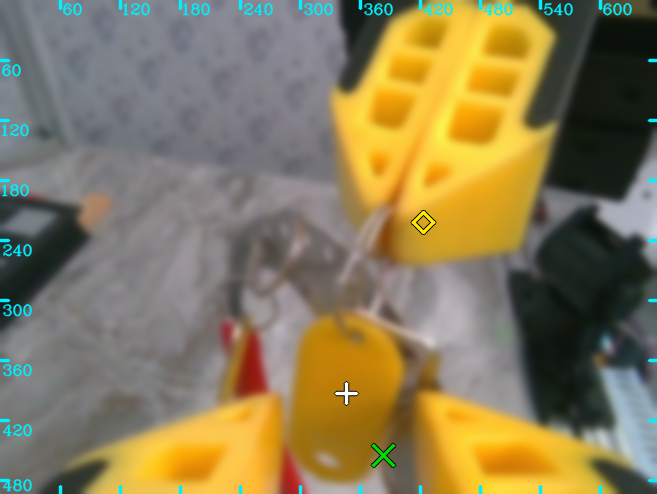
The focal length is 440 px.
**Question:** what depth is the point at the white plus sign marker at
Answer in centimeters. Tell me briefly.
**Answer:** 9.3 cm.

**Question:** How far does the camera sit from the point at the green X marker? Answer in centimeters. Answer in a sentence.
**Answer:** The depth is 9.5 cm.

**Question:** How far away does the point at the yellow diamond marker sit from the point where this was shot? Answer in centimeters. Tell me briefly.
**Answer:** About 8.8 cm from the camera.

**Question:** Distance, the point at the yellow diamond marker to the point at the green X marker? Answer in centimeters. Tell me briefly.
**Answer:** Close to 5.1 cm.

